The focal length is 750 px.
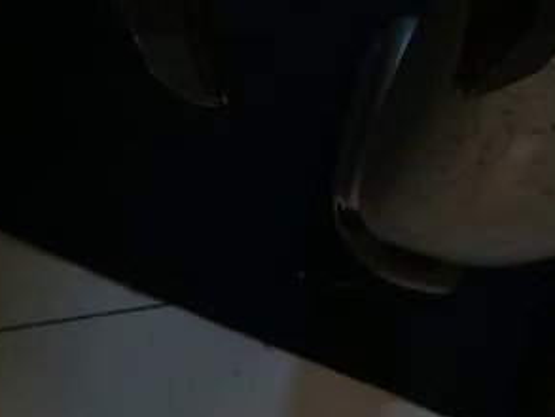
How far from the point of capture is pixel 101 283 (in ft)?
1.971

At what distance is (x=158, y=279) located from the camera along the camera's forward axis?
61.9 cm

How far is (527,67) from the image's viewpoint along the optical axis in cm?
9.1

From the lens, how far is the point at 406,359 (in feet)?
1.986

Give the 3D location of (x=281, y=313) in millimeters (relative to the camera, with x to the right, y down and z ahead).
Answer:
(3, 85, 615)

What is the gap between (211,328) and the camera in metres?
0.589

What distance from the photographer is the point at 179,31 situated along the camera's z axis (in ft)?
0.274

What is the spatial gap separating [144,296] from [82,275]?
0.052 metres

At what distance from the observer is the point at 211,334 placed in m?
0.588

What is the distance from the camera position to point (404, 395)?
23.72 inches

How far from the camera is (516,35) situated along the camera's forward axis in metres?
0.085

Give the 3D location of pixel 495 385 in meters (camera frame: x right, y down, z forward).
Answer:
(0.174, 0.141, 0.603)

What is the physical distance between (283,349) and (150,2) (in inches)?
21.51

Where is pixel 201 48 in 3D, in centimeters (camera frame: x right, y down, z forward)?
(-0.9, -1.9, 8.7)
